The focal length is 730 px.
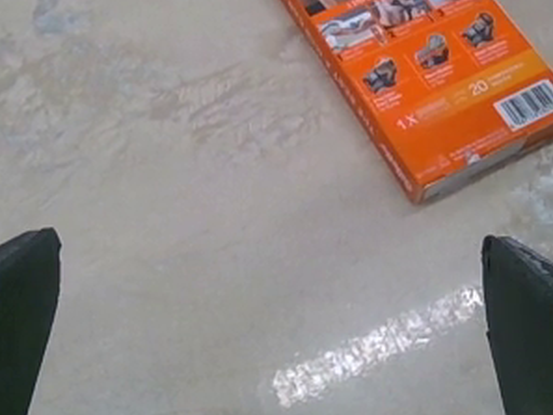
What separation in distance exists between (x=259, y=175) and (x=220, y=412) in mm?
118

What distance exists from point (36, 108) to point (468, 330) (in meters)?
0.255

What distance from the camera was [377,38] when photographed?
1.257 feet

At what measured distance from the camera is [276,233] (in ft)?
1.209

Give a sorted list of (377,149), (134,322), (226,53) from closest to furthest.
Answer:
(134,322) → (377,149) → (226,53)

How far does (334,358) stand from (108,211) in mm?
135

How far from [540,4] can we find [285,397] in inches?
10.63

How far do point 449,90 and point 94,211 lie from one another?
193 millimetres

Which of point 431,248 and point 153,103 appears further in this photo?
point 153,103

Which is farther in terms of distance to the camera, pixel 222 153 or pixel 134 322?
pixel 222 153

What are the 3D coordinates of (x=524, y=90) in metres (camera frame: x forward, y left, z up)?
(0.368, -0.129, 0.061)

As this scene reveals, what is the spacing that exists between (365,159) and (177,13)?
5.67 inches

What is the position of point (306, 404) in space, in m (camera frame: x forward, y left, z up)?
(0.336, -0.014, -0.088)

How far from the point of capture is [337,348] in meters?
0.346

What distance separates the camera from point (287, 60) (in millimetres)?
408

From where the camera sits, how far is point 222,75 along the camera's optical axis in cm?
40.6

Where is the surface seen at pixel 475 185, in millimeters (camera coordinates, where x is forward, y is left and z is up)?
(375, -104, 12)

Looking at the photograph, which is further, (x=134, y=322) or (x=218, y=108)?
(x=218, y=108)

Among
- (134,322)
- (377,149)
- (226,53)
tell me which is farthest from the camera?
(226,53)

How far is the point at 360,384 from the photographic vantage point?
339mm

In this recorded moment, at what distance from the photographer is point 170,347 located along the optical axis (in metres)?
0.349

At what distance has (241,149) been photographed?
1.270ft

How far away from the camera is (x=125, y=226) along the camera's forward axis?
37.2cm
